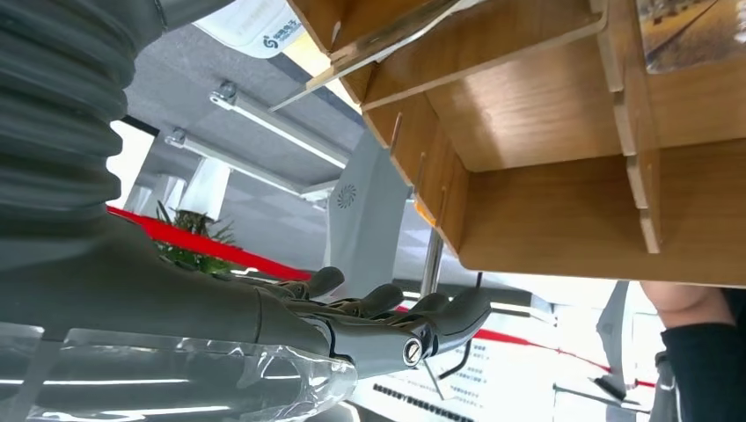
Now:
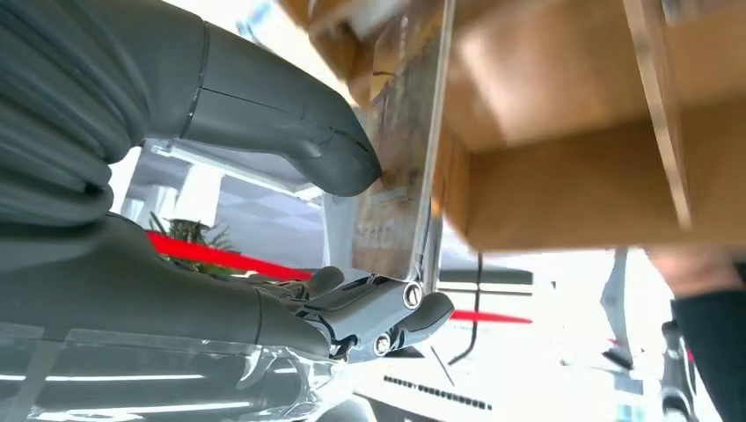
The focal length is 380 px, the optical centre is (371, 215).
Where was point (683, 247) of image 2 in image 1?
[651, 274]
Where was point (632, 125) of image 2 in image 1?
[618, 160]
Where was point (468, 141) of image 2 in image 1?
[468, 160]
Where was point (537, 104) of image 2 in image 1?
[533, 133]
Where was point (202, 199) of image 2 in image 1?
[210, 192]
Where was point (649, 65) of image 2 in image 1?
[622, 113]
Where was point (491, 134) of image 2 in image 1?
[489, 155]
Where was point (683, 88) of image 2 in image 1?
[663, 131]
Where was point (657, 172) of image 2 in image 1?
[635, 205]
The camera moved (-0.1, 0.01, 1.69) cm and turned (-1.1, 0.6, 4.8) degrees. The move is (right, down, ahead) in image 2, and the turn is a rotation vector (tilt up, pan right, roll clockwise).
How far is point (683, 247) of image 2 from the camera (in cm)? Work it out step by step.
Match in image 1: (651, 274)
Lens distortion: small
Without the rotation = (651, 274) rotated by (1.1, -0.6, -4.8) degrees = (648, 243)
Parallax in x = 648 - 683 = -35 px
Pixels from centre = 648 - 371 = 277 px
Depth = (focal length * move right - pixels from centre * move ahead) / parallax = (380 * (-0.1) - 277 * 1.69) / (-35) = (-38 - 468.13) / (-35) = -506.13 / (-35) = 14.5 cm
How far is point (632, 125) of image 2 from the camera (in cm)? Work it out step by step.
Match in image 1: (618, 160)
Lens distortion: small
Without the rotation = (618, 160) rotated by (1.1, -0.6, -4.8) degrees = (607, 133)
Parallax in x = 607 - 632 = -25 px
Pixels from centre = 607 - 371 = 236 px
Depth = (focal length * move right - pixels from centre * move ahead) / parallax = (380 * (-0.1) - 236 * 1.69) / (-25) = (-38 - 398.84) / (-25) = -436.84 / (-25) = 17.5 cm
